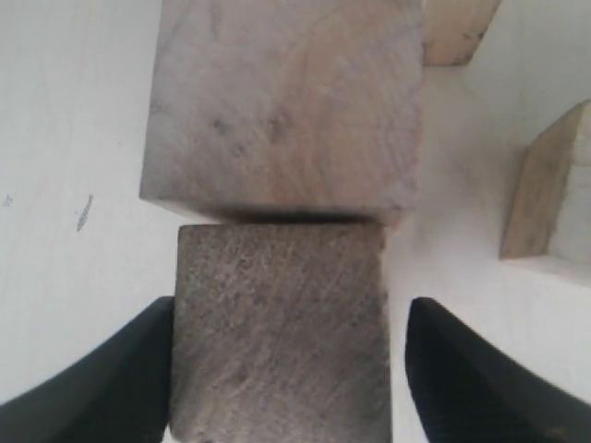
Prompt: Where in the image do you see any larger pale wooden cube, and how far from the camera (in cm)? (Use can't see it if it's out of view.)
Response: (x=282, y=101), 9cm

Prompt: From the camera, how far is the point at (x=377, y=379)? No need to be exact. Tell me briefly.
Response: Estimated at 9cm.

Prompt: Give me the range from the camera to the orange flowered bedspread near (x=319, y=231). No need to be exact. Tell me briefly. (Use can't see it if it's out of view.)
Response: can't see it

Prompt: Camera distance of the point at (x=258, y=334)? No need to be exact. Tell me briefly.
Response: Somewhere near 9cm.

